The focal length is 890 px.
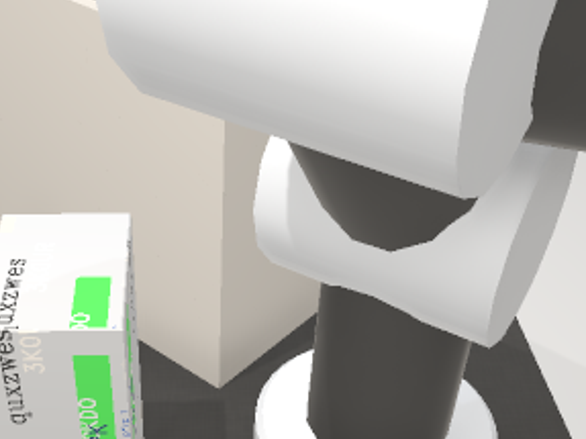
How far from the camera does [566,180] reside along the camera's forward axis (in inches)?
16.70

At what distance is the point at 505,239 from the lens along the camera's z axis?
353 millimetres

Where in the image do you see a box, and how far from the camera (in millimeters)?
(64, 386), 373 millimeters

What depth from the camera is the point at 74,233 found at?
41.3cm

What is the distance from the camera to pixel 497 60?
236mm

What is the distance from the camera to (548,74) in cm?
28.6

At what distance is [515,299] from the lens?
41.5 centimetres

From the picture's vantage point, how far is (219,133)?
464mm
